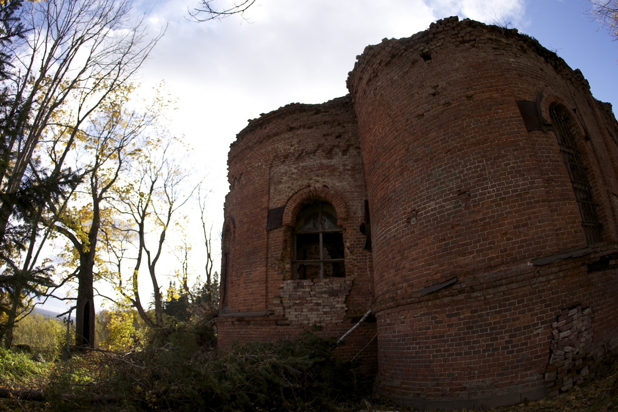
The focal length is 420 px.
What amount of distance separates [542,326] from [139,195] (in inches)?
759

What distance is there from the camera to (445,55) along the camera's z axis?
7.52 meters

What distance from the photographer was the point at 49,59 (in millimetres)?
12057

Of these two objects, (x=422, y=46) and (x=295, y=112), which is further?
(x=295, y=112)

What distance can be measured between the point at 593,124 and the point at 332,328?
7516mm

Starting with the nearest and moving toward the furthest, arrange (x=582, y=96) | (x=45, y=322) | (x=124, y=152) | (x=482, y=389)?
(x=482, y=389) < (x=582, y=96) < (x=124, y=152) < (x=45, y=322)

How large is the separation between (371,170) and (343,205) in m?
1.74

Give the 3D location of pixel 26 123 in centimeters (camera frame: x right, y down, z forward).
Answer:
(-488, -143, 694)

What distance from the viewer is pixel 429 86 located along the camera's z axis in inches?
294

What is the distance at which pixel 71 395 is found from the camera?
578 centimetres

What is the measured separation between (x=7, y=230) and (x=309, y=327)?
251 inches

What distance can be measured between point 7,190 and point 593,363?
38.3ft

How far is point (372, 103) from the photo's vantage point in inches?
341

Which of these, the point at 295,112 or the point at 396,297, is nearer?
the point at 396,297

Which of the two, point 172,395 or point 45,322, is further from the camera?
point 45,322

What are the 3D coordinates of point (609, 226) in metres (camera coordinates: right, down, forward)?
(5.19, 0.33, 7.47)

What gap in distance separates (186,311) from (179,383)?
36.6 m

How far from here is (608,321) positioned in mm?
6134

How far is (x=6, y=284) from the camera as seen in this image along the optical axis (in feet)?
15.0

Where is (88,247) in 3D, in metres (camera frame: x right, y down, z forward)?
(-8.41, 1.55, 15.70)

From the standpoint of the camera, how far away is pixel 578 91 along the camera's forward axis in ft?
31.9

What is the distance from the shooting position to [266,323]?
999 centimetres

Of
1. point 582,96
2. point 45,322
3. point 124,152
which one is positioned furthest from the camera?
point 45,322
